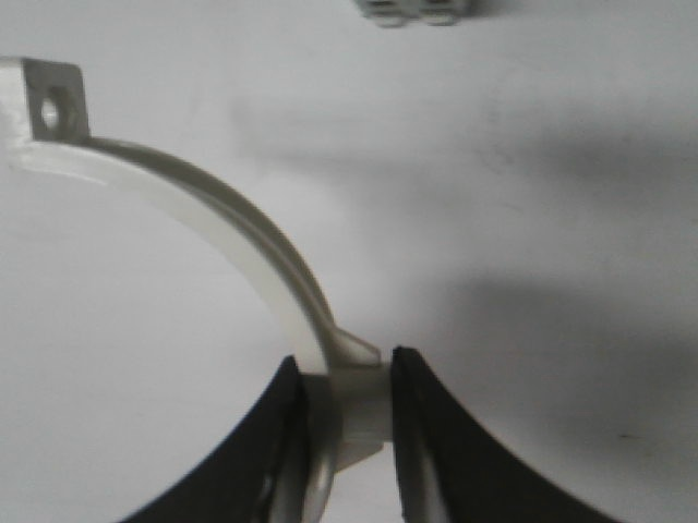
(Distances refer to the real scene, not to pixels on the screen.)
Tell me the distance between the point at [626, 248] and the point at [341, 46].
That's roughly 4.9 inches.
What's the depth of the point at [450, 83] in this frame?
7.6 inches.
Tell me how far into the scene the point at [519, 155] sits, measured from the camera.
Its depth is about 7.6 inches.
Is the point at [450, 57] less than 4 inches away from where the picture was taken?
no
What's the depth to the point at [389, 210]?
About 7.9 inches from the camera.
